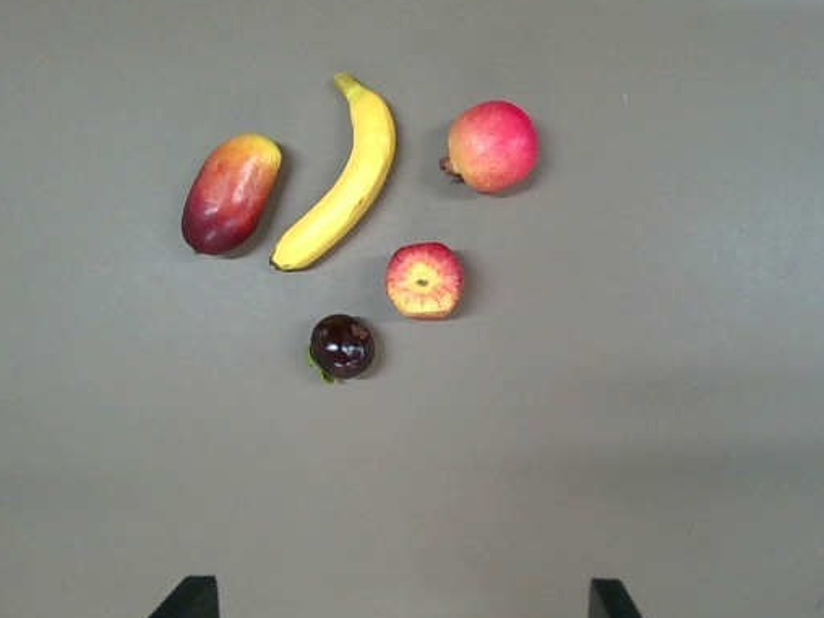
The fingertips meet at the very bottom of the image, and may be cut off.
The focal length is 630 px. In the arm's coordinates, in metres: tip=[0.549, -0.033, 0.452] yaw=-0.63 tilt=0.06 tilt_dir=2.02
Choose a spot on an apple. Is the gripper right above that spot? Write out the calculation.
Apple: pixel (425, 283)
Where the gripper would land: (457, 408)
Offset right in the picture ~ -0.024 m
Offset up in the picture ~ 0.118 m
Picture right, in the arm's axes = (cos(yaw), sin(yaw)) = (cos(-0.63), sin(-0.63)) = (0.808, -0.589)
Picture up, in the arm's axes = (-sin(yaw), cos(yaw)) = (0.589, 0.808)
Move = offset right * picture right + offset up * picture up = -0.024 * (0.808, -0.589) + 0.118 * (0.589, 0.808) = (0.050, 0.109) m
New position = tip + move = (0.549, -0.033) + (0.050, 0.109) = (0.599, 0.076) m
Distance to move = sqrt(0.050**2 + 0.109**2) = 0.120 m
Lined up (within 0.02 m)? 0.120 >= 0.02, so no
